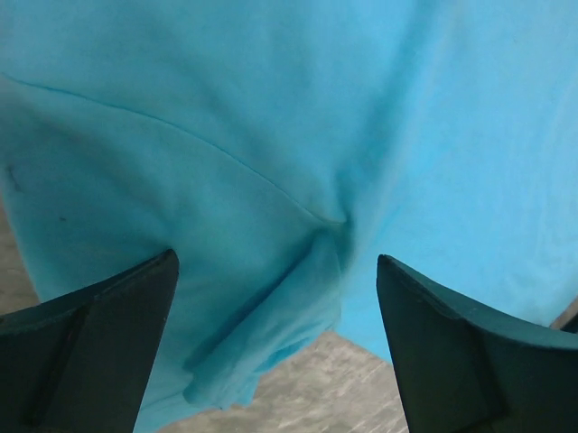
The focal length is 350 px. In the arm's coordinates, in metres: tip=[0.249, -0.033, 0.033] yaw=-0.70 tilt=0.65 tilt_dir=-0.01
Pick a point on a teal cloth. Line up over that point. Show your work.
Teal cloth: at (282, 142)
Spot straight below the gripper: (250, 236)
Gap right in the picture ≈ 0.016 m
Gap up in the picture ≈ 0.045 m
Picture right, in the arm's axes = (cos(yaw), sin(yaw)) = (cos(-0.70), sin(-0.70)) = (0.765, -0.644)
Picture up, in the arm's axes = (-sin(yaw), cos(yaw)) = (0.644, 0.765)
Move = gap right × picture right + gap up × picture up = 0.016 × (0.765, -0.644) + 0.045 × (0.644, 0.765) = (0.041, 0.024) m
New position = tip + move = (0.249, -0.033) + (0.041, 0.024) = (0.290, -0.009) m
Distance to move = √(0.041² + 0.024²) = 0.048 m
Lined up before the move (within 0.02 m)? 0.048 ≥ 0.02, so no
